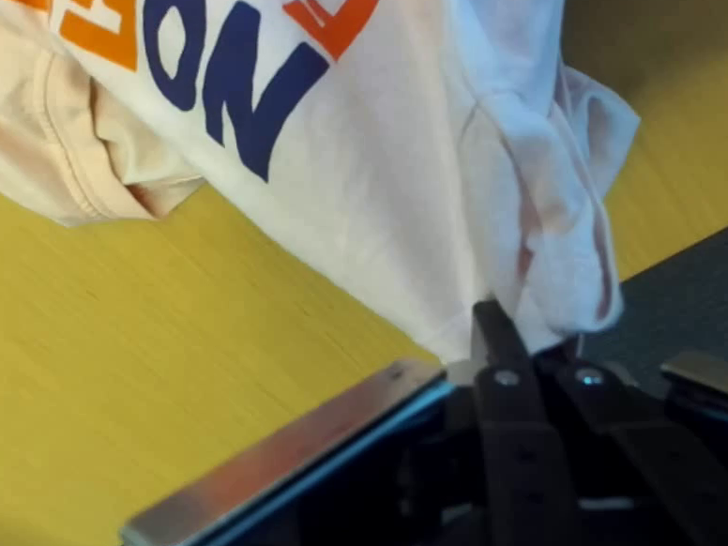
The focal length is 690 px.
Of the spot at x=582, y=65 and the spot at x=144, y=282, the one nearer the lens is the spot at x=582, y=65.
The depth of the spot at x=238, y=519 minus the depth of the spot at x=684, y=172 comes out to -0.180 m.
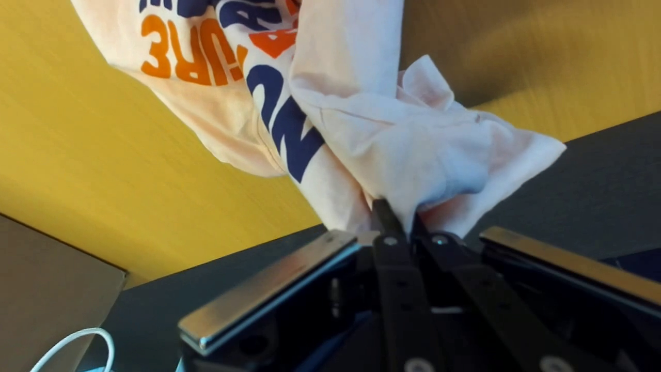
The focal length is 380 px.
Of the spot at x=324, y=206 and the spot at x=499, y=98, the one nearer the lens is the spot at x=324, y=206.
